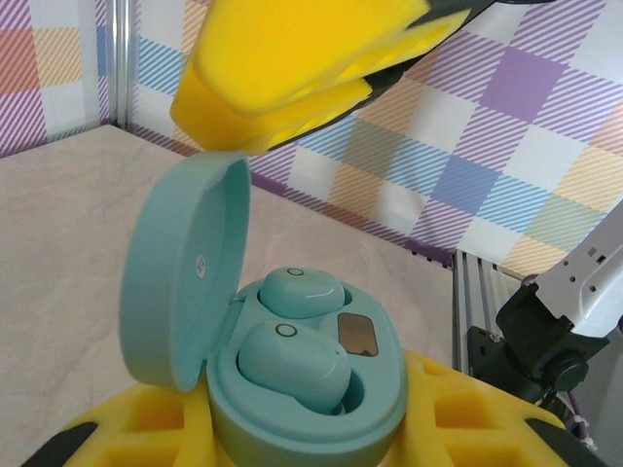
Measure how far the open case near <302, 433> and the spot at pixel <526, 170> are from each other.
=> Approximately 68.8 centimetres.
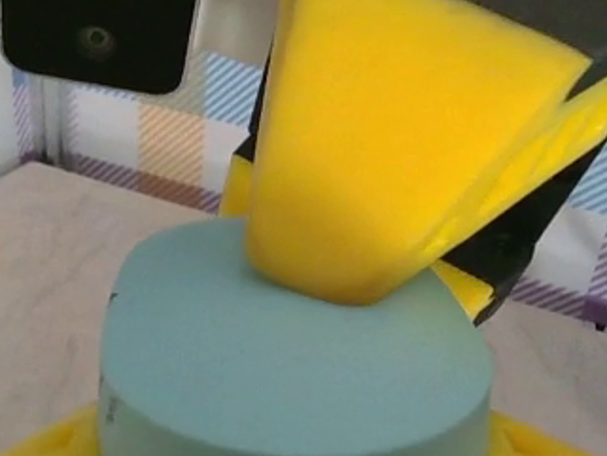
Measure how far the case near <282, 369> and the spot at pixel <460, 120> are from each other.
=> Approximately 3.2 centimetres.
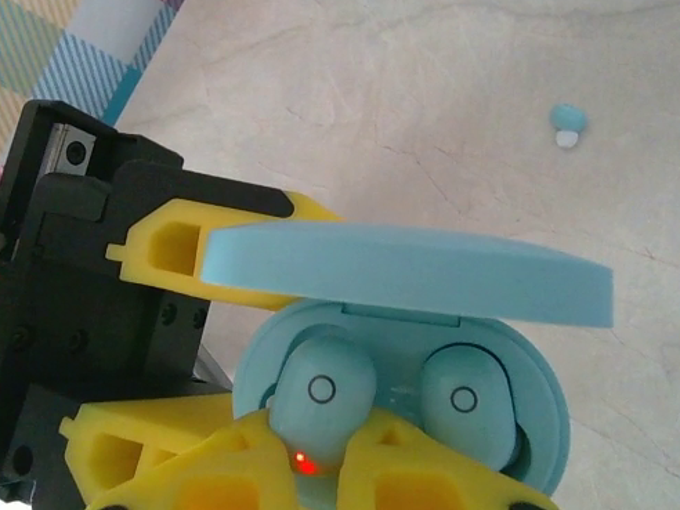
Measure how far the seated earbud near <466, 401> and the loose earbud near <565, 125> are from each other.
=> Approximately 29.2 centimetres.
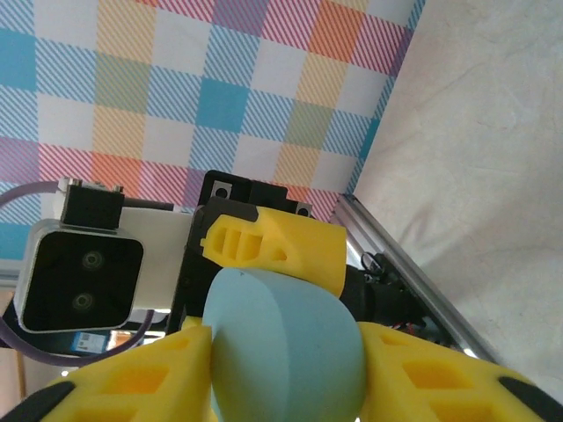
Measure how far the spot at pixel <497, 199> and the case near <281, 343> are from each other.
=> Approximately 41.4 centimetres.
